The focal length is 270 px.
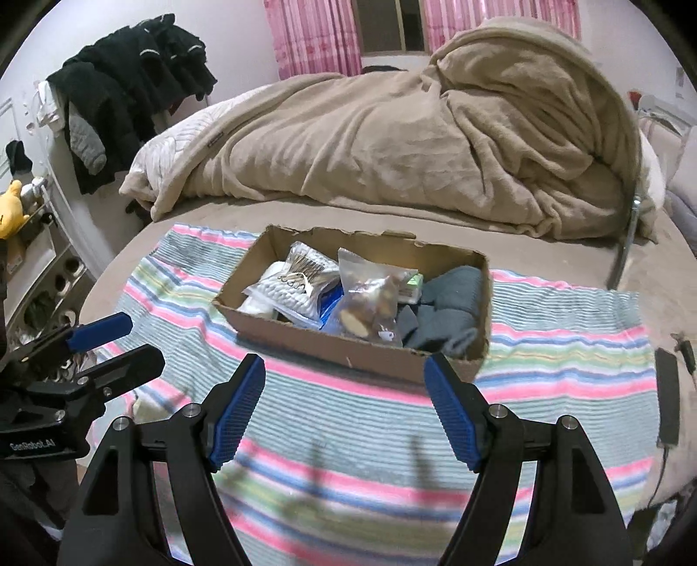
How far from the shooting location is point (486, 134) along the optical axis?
1.131ft

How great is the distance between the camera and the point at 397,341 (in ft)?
0.704

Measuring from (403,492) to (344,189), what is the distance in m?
0.463

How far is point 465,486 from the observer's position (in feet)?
0.508

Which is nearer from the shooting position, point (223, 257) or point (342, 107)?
point (223, 257)

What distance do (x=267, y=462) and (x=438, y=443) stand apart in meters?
0.153

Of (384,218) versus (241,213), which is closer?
(384,218)

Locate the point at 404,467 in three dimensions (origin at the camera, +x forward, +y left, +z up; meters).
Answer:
(0.179, -0.049, -0.149)

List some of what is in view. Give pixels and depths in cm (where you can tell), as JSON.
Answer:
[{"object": "striped towel", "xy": [349, 436], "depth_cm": 20.1}, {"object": "cable", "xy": [667, 396]}, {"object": "heaped tan blanket", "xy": [414, 144], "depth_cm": 38.7}, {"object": "shallow cardboard box", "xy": [349, 355], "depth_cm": 22.2}, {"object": "yellow toy", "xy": [11, 209]}]

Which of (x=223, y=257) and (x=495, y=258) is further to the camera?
(x=223, y=257)

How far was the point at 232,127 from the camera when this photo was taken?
0.509 metres

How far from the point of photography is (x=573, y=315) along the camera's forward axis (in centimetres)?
24.9

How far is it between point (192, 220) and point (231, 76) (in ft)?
7.105

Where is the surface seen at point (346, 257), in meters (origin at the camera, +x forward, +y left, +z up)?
(0.247, -0.002, 0.025)

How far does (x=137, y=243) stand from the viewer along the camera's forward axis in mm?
544

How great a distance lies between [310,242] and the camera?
310 millimetres

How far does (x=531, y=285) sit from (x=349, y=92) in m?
0.563

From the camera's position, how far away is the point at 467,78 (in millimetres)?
344
